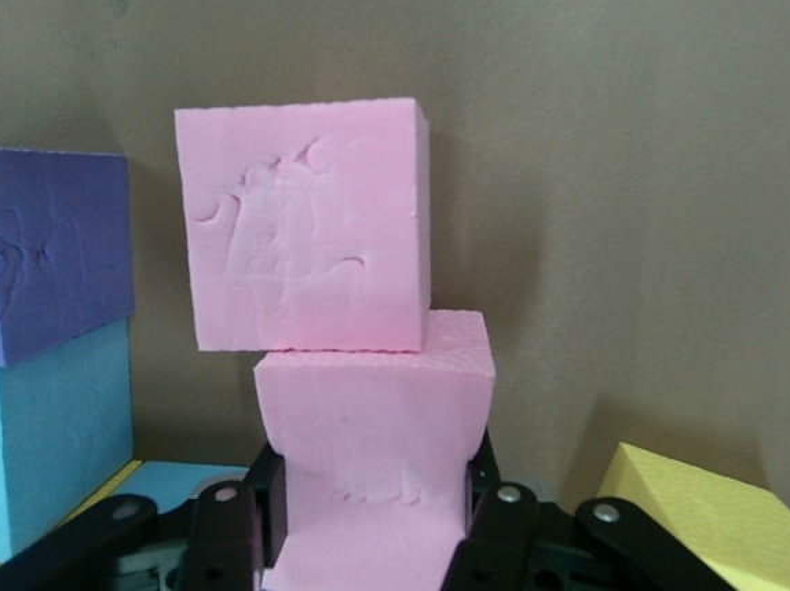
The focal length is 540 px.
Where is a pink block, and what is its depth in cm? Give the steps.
Position in the image: (307, 195)
Endpoints: (300, 105), (310, 350)
Apparent span = √((310 − 300)² + (350 − 105)²) = 245 px
Actual span ≈ 6.0 cm
Depth = focal length × actual span ÷ apparent span = 540 × 6.0 ÷ 245 = 13.2 cm
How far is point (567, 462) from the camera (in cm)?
20.0
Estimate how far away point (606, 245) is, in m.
0.19
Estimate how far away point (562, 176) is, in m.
0.18
